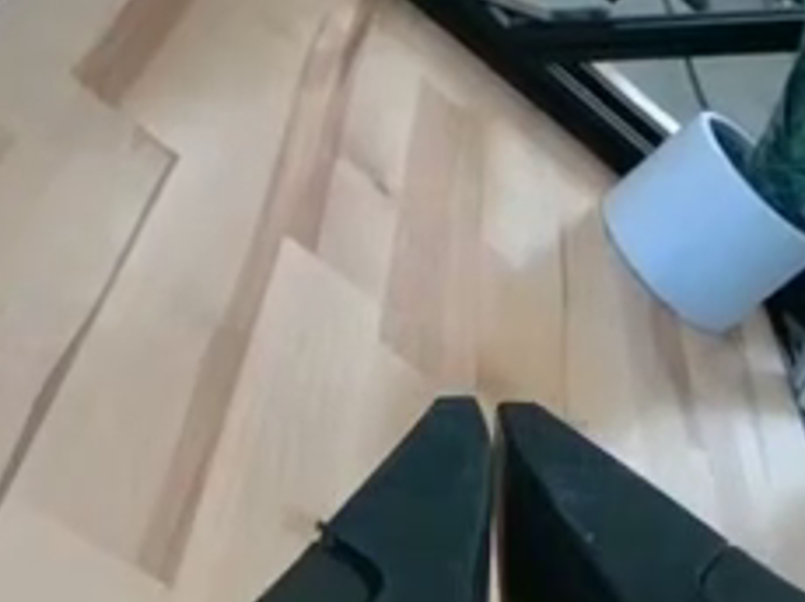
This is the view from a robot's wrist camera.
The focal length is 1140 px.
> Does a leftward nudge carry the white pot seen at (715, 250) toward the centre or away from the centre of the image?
Toward the centre.
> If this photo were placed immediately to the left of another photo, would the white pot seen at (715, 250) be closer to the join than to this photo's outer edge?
Yes.
